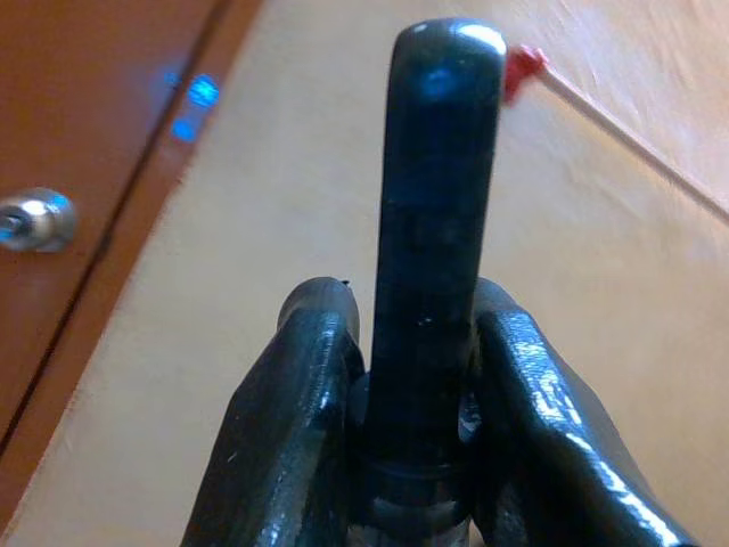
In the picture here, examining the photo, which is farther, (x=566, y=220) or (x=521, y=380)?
(x=566, y=220)

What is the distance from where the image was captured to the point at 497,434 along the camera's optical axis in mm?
66

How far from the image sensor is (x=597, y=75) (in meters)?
0.568

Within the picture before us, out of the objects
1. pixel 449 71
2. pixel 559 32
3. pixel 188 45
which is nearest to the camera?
pixel 449 71

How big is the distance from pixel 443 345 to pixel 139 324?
489 millimetres

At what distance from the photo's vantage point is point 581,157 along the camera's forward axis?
0.573 metres

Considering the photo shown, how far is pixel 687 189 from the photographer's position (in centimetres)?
61.5

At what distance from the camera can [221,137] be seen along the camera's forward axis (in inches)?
18.95

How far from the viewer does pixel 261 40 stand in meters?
0.483

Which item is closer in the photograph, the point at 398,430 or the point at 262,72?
the point at 398,430

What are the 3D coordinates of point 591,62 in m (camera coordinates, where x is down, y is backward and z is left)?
(-0.248, -0.564, -0.276)

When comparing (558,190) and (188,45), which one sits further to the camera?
(558,190)

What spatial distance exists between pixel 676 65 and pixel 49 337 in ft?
2.616

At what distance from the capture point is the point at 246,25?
1.545ft

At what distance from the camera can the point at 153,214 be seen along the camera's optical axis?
47.2 centimetres

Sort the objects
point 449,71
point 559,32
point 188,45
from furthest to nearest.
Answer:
point 559,32, point 188,45, point 449,71

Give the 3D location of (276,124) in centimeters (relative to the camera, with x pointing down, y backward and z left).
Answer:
(-15.0, -49.2, 9.4)

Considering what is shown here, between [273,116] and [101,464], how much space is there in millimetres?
415

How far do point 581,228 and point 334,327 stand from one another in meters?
0.585

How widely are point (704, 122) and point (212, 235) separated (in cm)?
63.6

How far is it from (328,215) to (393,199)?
0.453 m

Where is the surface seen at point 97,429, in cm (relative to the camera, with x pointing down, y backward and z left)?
(17.3, -49.1, 28.4)

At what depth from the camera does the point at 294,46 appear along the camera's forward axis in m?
0.490
